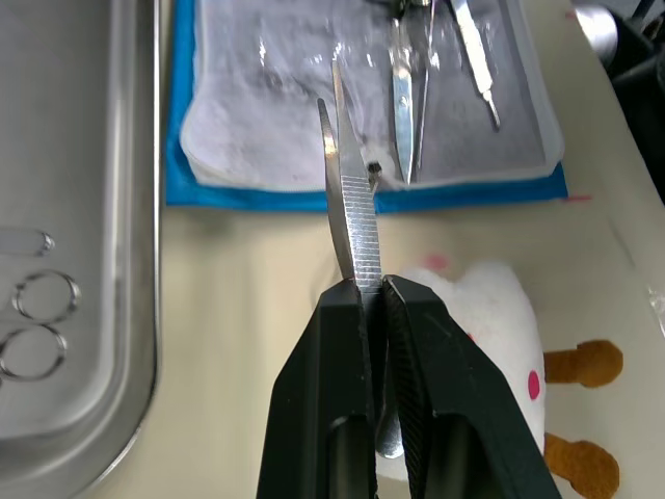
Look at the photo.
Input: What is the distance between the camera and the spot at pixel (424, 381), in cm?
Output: Roughly 6.3 cm from the viewpoint.
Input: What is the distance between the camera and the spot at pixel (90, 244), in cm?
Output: Roughly 16.4 cm from the viewpoint.
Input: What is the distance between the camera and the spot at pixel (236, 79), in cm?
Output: Roughly 18.5 cm from the viewpoint.
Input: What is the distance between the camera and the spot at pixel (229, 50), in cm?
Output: Roughly 19.0 cm from the viewpoint.
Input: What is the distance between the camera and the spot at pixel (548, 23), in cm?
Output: Roughly 22.6 cm from the viewpoint.
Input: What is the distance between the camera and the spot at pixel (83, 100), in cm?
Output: Roughly 18.3 cm from the viewpoint.
